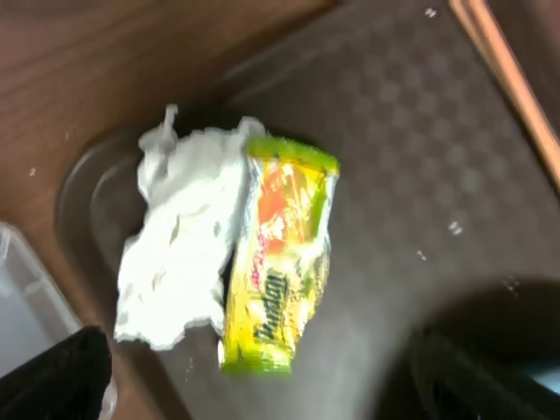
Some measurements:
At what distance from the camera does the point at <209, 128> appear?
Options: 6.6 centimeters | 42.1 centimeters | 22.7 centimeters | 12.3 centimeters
22.7 centimeters
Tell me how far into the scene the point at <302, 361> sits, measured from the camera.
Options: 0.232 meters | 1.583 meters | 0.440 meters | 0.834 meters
0.232 meters
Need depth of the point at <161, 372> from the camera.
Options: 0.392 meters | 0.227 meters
0.227 meters
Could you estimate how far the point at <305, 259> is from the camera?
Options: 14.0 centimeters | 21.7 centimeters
21.7 centimeters
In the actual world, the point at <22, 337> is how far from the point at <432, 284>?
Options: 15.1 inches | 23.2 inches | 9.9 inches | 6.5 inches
9.9 inches
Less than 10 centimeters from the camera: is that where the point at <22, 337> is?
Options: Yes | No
No
